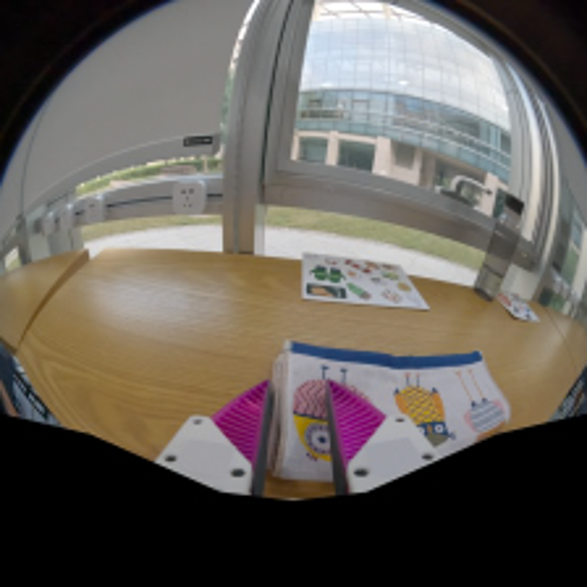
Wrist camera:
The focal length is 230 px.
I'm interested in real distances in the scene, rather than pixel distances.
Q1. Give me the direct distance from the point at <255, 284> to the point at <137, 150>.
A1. About 34.1 cm.

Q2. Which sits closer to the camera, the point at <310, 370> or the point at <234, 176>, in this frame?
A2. The point at <310, 370>.

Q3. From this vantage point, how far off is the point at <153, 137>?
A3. About 27.0 cm.

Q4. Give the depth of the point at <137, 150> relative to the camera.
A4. About 27.6 cm.

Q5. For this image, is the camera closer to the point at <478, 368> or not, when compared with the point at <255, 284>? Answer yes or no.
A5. Yes.

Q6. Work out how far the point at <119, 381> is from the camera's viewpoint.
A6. About 17.1 cm.

